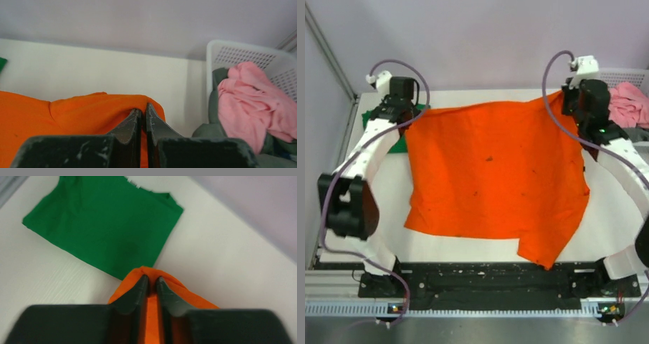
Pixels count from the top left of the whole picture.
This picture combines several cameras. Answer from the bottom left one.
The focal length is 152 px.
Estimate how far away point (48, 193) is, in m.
0.302
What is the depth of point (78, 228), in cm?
29.4
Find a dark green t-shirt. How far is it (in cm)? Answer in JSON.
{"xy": [105, 225], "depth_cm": 30.5}
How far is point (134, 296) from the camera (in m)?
0.091
